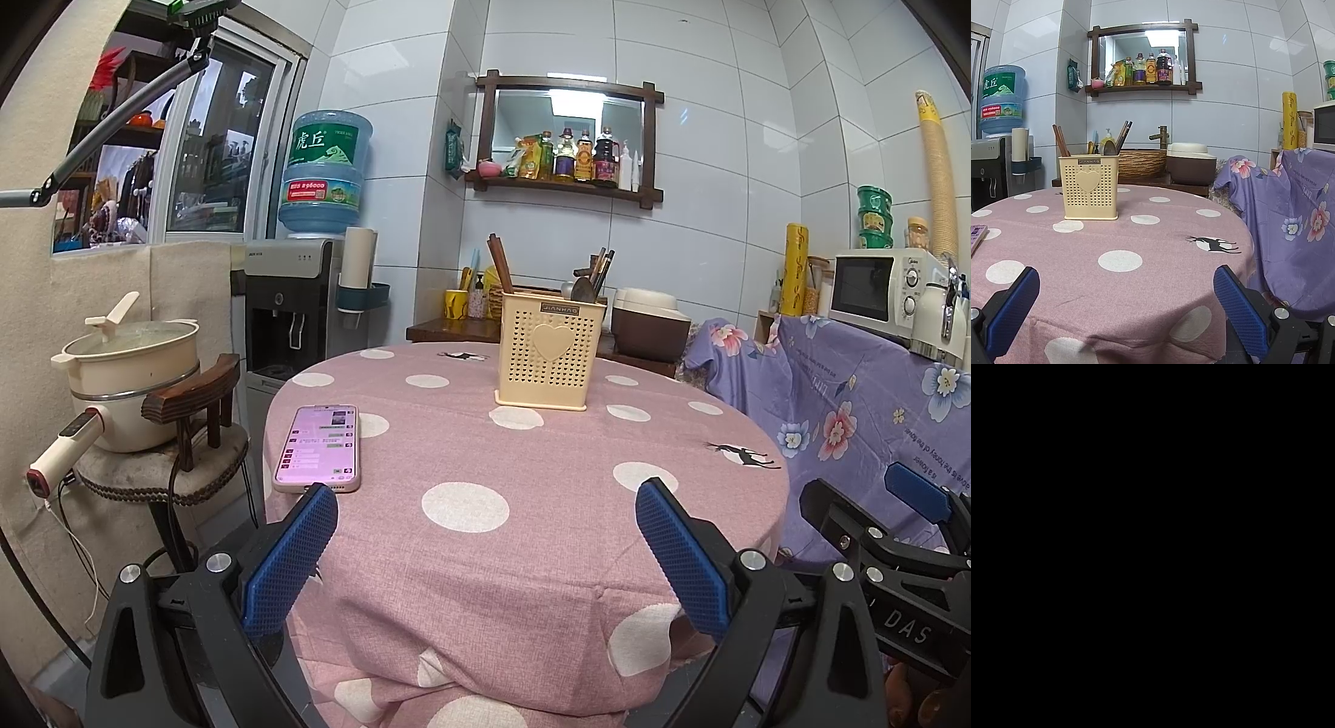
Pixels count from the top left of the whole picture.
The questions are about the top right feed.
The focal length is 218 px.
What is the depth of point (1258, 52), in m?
1.00
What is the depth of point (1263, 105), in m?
1.12
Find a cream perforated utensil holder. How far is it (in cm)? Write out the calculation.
Pixel: (1090, 188)
Endpoints: (1062, 187), (1116, 187)
Span in pixels = 1116 − 1062 = 54 px
True span ≈ 13.1 cm
Depth = focal length × true span ÷ span in pixels = 218 × 13.1 ÷ 54 = 52.9 cm
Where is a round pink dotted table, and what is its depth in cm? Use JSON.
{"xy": [1090, 259], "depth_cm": 34.8}
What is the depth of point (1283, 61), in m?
0.96
